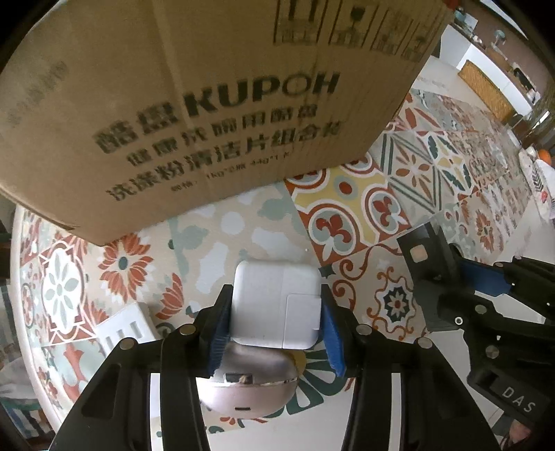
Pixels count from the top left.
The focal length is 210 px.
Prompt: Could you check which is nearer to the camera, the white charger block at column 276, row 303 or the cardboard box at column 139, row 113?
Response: The cardboard box.

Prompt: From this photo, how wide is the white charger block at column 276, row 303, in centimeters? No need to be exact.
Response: About 4 cm.

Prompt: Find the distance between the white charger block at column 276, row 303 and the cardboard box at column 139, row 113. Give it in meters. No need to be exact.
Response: About 0.10 m.

